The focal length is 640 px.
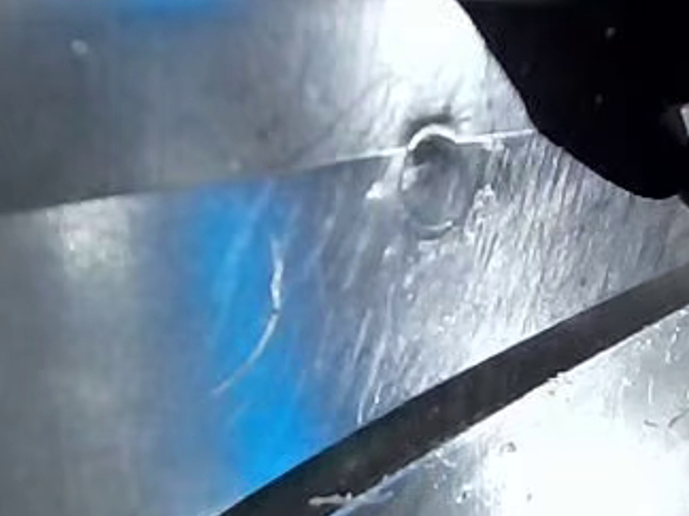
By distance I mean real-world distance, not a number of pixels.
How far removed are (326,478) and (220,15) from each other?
0.039 m

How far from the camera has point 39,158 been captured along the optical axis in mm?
50

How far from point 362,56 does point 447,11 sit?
0.013 meters

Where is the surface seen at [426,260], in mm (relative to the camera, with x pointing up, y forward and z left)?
(0, 62, -8)

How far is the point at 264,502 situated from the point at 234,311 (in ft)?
0.052

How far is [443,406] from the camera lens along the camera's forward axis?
0.062m

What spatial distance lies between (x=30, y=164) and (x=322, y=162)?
0.021 meters

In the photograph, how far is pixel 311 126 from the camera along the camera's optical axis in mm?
58

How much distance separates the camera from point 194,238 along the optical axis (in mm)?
53

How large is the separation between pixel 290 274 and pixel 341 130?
14mm

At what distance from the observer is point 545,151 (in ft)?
0.230

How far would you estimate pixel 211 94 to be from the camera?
5.4 cm

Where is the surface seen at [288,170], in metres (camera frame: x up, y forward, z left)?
(0.007, 0.057, 0.004)

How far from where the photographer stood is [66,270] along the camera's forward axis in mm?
50

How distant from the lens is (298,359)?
0.179 ft

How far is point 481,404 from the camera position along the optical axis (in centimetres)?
6.4

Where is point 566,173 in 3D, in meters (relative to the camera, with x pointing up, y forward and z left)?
(0.010, 0.072, -0.026)
